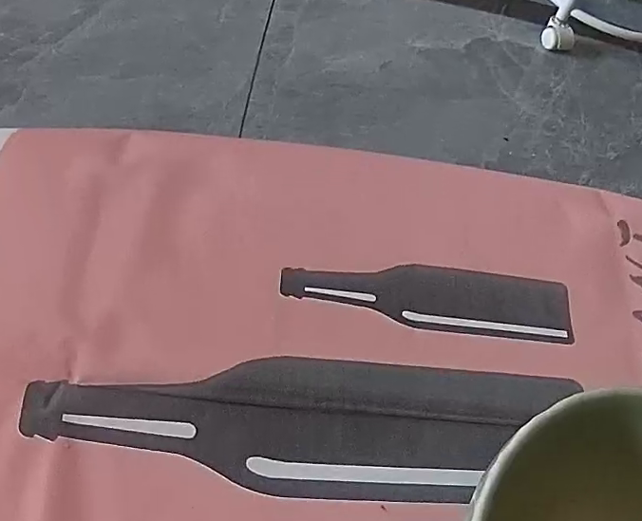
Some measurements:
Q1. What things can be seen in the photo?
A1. A sheet printed with two bottles, a round container, a caster wheel

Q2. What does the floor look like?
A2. The floor is made of grey tiles with a dark seam between them.

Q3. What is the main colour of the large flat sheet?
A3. The sheet is mainly pink.

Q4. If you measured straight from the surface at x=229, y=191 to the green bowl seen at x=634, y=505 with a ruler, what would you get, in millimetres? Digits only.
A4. 163

